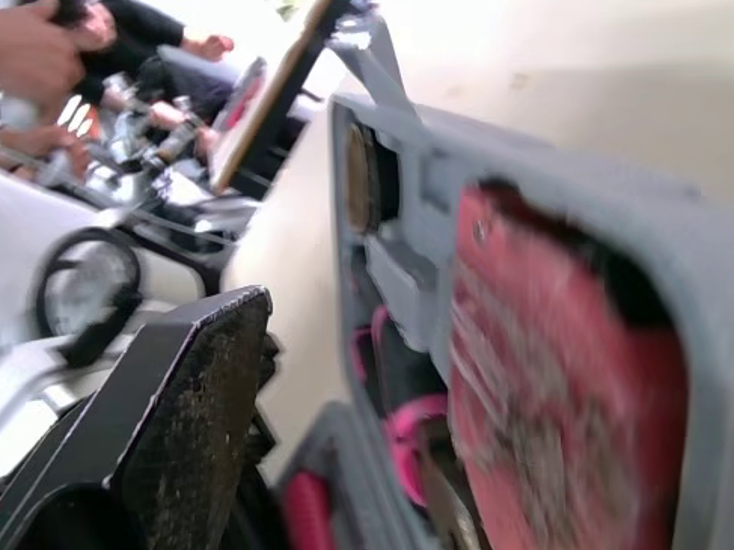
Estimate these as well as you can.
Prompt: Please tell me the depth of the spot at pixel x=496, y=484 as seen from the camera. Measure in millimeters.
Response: Roughly 94 mm from the viewpoint.

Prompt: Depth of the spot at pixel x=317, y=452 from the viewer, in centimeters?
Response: 25.8 cm.

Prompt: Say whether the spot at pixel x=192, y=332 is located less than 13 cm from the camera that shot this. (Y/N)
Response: Y.

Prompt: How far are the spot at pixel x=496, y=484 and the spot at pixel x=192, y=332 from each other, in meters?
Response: Best guess: 0.053 m.

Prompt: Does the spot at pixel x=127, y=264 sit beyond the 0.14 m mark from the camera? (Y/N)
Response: Y.

